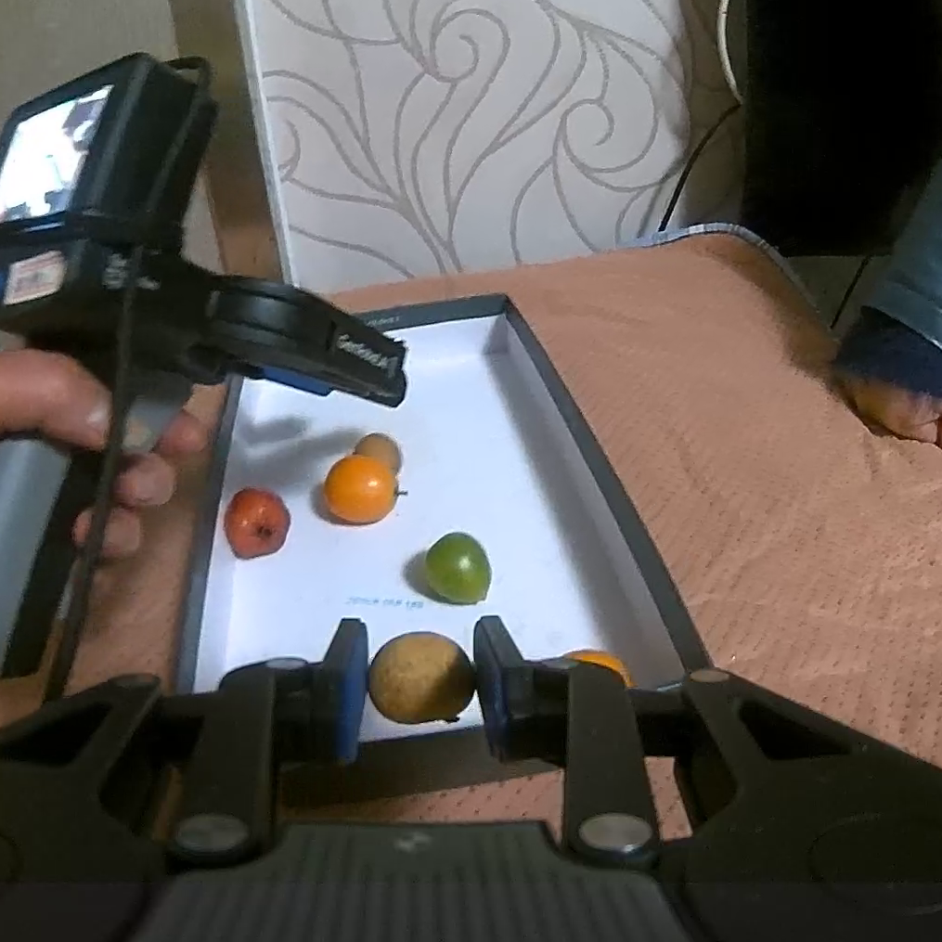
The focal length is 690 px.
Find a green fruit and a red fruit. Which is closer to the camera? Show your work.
Green fruit: pixel (457, 568), depth ~ 27.3 cm
Red fruit: pixel (255, 522), depth ~ 30.4 cm
Comparison: 27.3 < 30.4
Closer to the camera: green fruit
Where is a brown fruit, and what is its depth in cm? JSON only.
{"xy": [421, 677], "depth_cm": 12.7}
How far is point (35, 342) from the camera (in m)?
0.183
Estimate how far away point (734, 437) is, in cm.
35.9
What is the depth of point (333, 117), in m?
0.595
